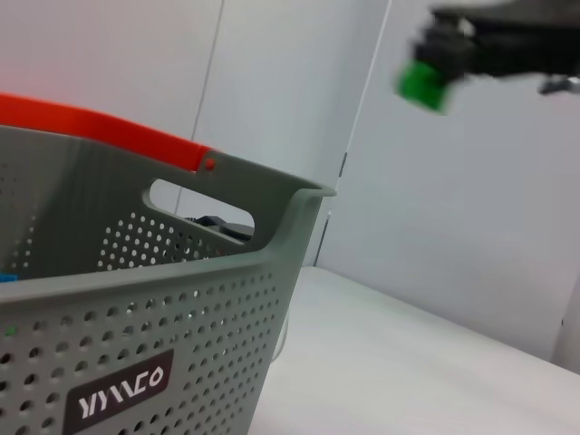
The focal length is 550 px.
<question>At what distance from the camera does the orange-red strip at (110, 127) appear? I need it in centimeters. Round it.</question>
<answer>47</answer>
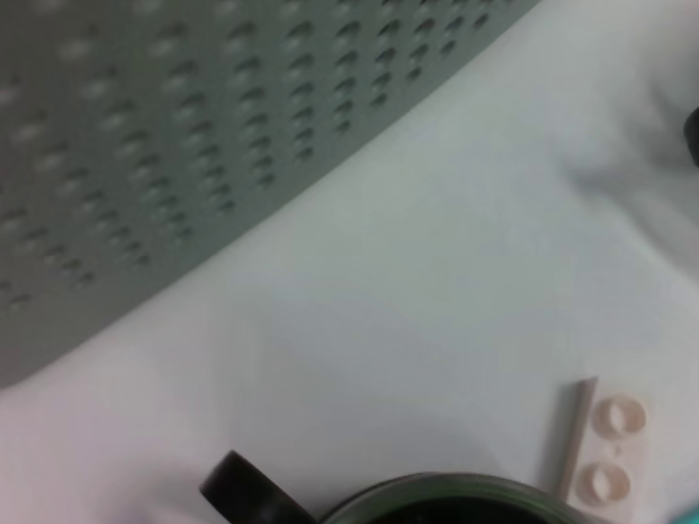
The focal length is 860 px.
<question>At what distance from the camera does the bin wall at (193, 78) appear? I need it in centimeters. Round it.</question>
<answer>13</answer>
